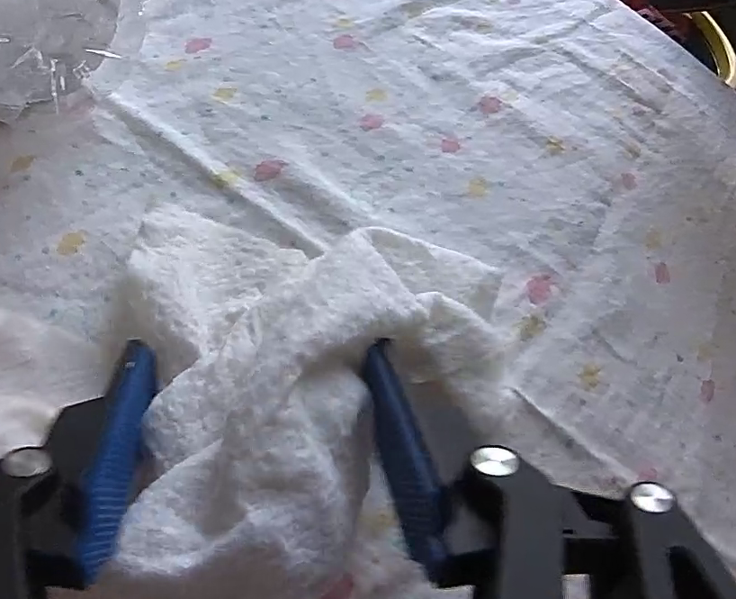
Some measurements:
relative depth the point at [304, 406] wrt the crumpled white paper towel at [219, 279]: -27 millimetres
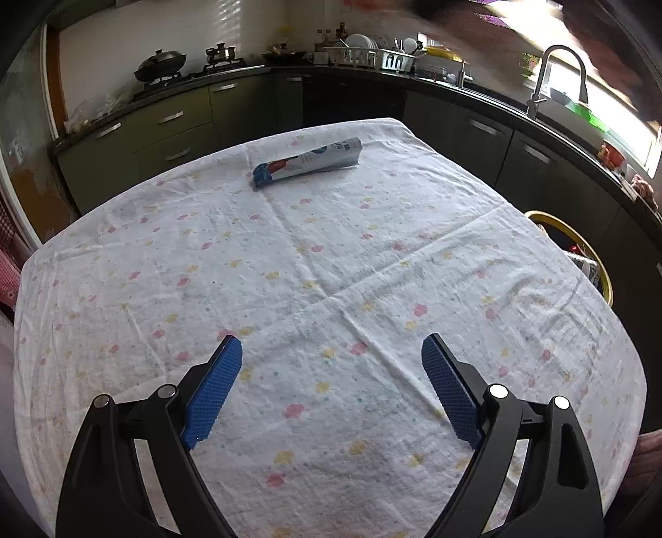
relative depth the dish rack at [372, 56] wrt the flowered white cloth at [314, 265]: 709 millimetres
